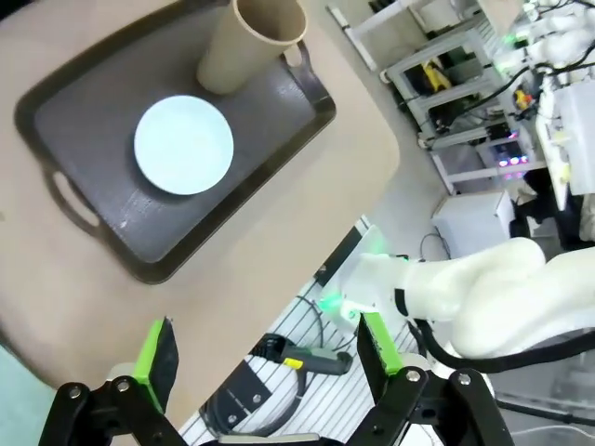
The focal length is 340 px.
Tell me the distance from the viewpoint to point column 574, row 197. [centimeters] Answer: 155.2
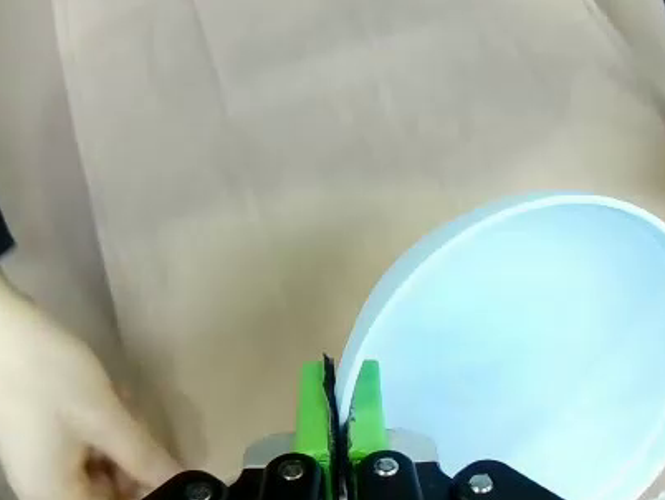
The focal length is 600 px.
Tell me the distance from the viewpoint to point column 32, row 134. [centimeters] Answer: 38.3
